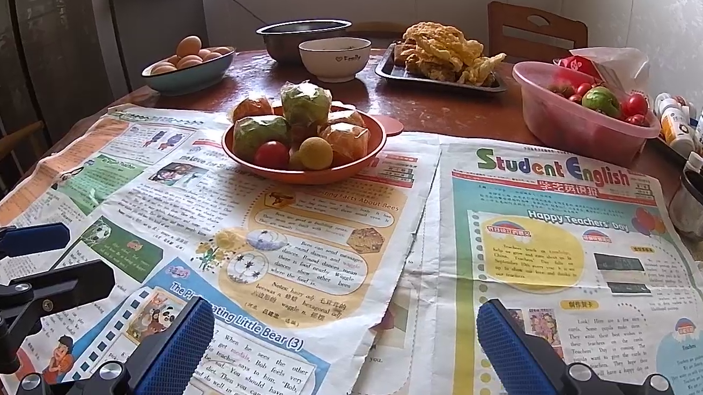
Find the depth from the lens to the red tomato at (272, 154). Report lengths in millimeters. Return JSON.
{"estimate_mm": 261}

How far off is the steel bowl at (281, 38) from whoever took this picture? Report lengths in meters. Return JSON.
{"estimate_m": 0.527}

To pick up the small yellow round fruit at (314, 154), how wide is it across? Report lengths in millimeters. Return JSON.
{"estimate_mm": 27}

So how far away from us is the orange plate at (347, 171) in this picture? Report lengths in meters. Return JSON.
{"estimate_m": 0.250}

